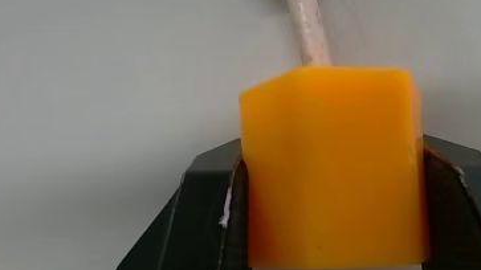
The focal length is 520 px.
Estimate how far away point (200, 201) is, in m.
0.072
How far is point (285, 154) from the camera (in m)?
0.079
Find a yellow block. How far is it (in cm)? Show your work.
Position in the image: (331, 133)
Opposite edges: (328, 68), (338, 267)
Size in pixels = √((338 - 328)² + (267 - 68)²) = 199 px
Real size ≈ 2.9 cm
Depth = focal length · real size / size in pixels = 520 · 2.9 / 199 = 7.6 cm
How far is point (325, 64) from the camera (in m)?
0.097
